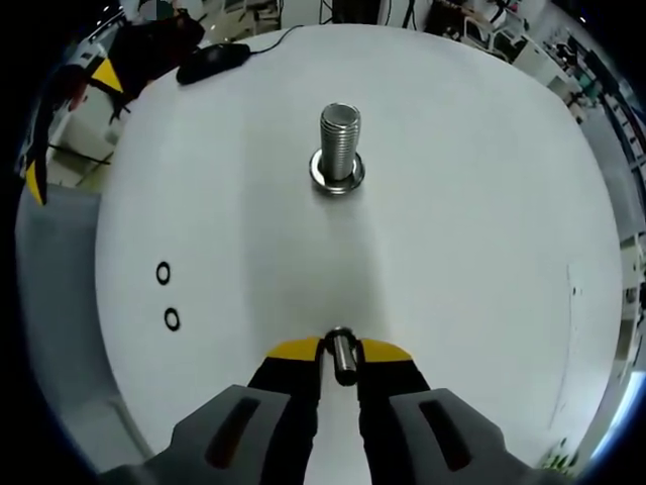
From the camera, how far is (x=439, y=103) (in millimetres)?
170

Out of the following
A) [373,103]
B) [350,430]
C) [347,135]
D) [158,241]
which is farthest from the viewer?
[373,103]

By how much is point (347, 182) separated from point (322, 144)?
0.03 meters

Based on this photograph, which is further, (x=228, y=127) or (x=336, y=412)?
(x=228, y=127)

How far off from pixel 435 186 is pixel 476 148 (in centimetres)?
8.2

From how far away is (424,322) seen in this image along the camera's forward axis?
13.3cm

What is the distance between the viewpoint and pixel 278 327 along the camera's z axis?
0.430 feet

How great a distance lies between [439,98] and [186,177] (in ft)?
0.88

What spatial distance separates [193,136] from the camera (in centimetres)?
15.8

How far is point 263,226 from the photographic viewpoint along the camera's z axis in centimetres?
14.3

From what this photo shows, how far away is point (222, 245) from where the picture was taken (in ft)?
0.46

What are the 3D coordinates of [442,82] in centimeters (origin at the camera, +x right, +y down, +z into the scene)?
(13.8, -20.3, 17.9)

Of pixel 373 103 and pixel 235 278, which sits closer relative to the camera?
pixel 235 278

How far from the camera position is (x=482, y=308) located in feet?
0.44

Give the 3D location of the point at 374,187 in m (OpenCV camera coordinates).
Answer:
(0.032, -0.043, 0.149)

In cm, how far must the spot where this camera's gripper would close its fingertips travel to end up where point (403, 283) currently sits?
5.9

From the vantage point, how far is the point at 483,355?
0.13 m

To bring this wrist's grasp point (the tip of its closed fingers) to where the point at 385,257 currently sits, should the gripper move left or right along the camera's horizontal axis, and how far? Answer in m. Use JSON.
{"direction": "right", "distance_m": 0.032}

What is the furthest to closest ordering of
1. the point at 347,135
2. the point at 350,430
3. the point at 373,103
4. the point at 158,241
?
the point at 373,103
the point at 158,241
the point at 350,430
the point at 347,135

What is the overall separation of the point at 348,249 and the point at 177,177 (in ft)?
0.54

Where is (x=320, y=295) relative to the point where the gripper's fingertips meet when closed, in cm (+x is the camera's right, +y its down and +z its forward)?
(-1.1, -3.1, 1.0)

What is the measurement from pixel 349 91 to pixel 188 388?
304 millimetres

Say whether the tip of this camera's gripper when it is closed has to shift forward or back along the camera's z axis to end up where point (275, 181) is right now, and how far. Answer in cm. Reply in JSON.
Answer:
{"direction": "forward", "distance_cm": 2.3}

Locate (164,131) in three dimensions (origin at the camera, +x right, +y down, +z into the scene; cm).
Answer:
(-18.9, -13.0, 16.1)

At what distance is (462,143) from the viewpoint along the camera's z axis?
0.526ft
